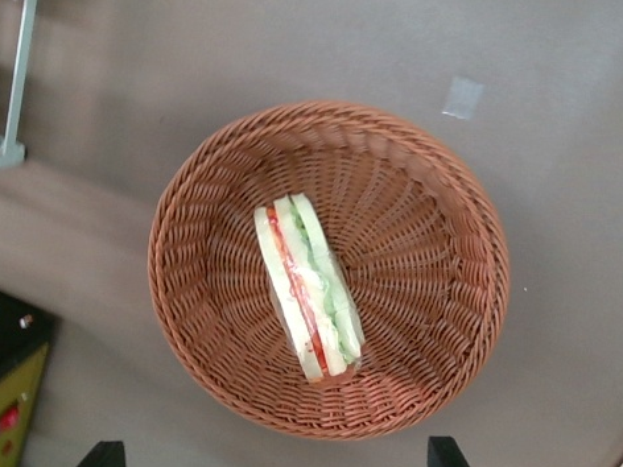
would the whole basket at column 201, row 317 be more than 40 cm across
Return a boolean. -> false
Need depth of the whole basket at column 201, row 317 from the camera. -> 46.9 cm
